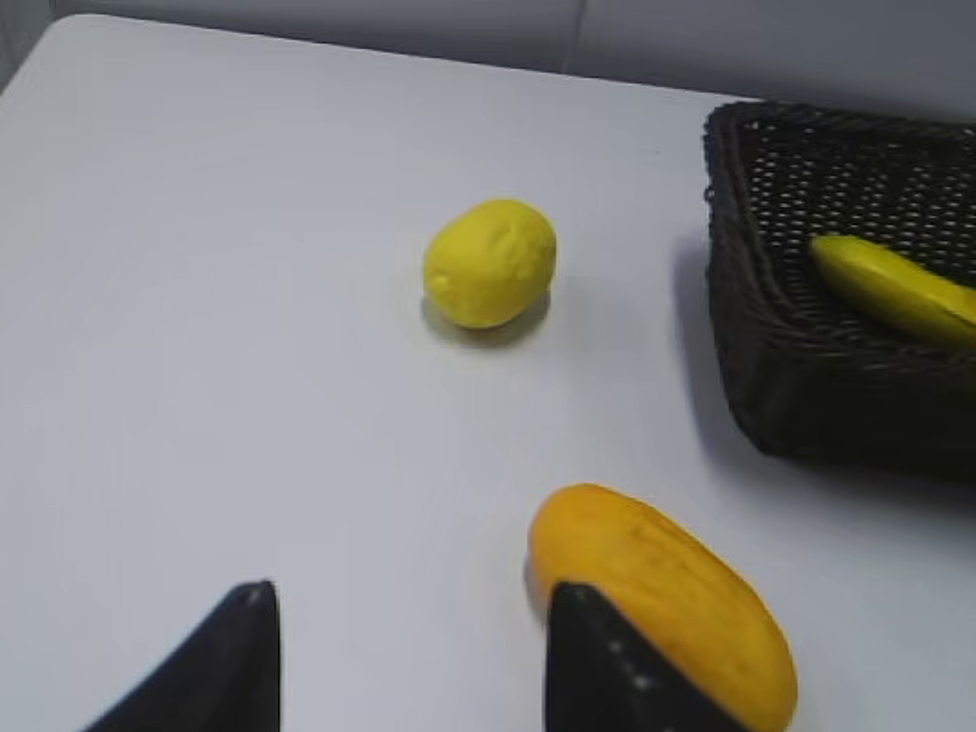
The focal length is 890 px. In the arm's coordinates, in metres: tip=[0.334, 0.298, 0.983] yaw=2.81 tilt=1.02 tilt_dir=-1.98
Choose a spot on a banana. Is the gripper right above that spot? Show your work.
Banana: pixel (898, 291)
Spot straight below the gripper: below the picture
Gap right in the picture ≈ 0.278 m
Gap up in the picture ≈ 0.287 m
Picture right, in the arm's axes = (cos(yaw), sin(yaw)) = (cos(2.81), sin(2.81)) = (-0.946, 0.326)
Picture up, in the arm's axes = (-sin(yaw), cos(yaw)) = (-0.326, -0.946)
Move = gap right × picture right + gap up × picture up = 0.278 × (-0.946, 0.326) + 0.287 × (-0.326, -0.946) = (-0.357, -0.181) m
New position = tip + move = (0.334, 0.298) + (-0.357, -0.181) = (-0.023, 0.117) m
Length of the move = √((-0.357)² + (-0.181)²) = 0.400 m
Lined up (within 0.02 m)? 0.400 ≥ 0.02, so no
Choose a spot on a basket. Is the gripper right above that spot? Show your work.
Basket: pixel (822, 382)
Spot straight below the gripper: below the picture
Gap right in the picture ≈ 0.195 m
Gap up in the picture ≈ 0.195 m
Picture right, in the arm's axes = (cos(yaw), sin(yaw)) = (cos(2.81), sin(2.81)) = (-0.946, 0.326)
Picture up, in the arm's axes = (-sin(yaw), cos(yaw)) = (-0.326, -0.946)
Move = gap right × picture right + gap up × picture up = 0.195 × (-0.946, 0.326) + 0.195 × (-0.326, -0.946) = (-0.248, -0.121) m
New position = tip + move = (0.334, 0.298) + (-0.248, -0.121) = (0.086, 0.177) m
Length of the move = √((-0.248)² + (-0.121)²) = 0.276 m
Lined up (within 0.02 m)? 0.276 ≥ 0.02, so no
